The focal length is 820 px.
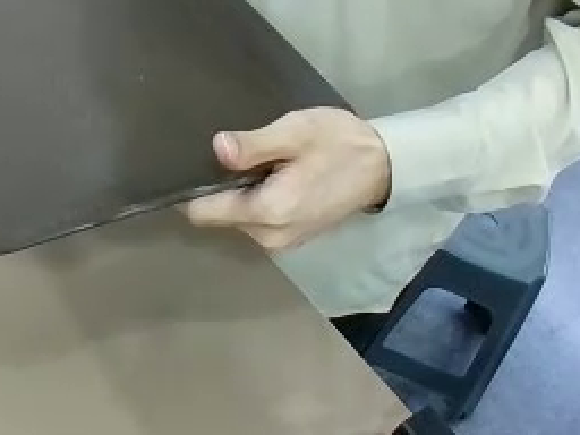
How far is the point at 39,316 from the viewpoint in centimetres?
59.2

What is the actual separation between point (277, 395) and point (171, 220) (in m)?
0.19

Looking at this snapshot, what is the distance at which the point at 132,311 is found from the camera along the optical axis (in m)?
0.62

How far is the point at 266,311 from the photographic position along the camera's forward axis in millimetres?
647

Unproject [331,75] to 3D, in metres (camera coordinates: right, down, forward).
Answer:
(0.035, -0.112, 0.638)

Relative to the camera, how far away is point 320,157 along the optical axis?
0.49 metres

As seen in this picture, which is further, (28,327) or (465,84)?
(465,84)

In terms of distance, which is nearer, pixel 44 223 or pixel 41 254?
pixel 44 223

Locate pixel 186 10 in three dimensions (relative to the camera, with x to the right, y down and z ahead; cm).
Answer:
(-7.7, -16.3, 62.0)

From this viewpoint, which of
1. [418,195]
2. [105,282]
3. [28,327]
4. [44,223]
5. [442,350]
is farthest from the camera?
[442,350]

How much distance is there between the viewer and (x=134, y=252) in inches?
25.88

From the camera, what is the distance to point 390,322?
61.74 inches

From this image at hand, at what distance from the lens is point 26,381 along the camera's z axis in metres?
0.55

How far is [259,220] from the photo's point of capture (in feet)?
1.58

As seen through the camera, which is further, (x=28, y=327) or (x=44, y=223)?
(x=28, y=327)

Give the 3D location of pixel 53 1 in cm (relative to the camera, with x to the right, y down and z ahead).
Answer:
(-17.2, -16.5, 57.6)

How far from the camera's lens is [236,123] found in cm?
54.5

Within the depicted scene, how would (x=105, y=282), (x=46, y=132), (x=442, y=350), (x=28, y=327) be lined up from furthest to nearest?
(x=442, y=350), (x=105, y=282), (x=28, y=327), (x=46, y=132)

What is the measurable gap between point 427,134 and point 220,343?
226 millimetres

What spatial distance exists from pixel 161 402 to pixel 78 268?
0.14 m

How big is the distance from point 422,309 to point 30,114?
4.602 feet

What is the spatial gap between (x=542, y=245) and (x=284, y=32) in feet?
3.29

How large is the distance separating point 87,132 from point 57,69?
0.07 meters
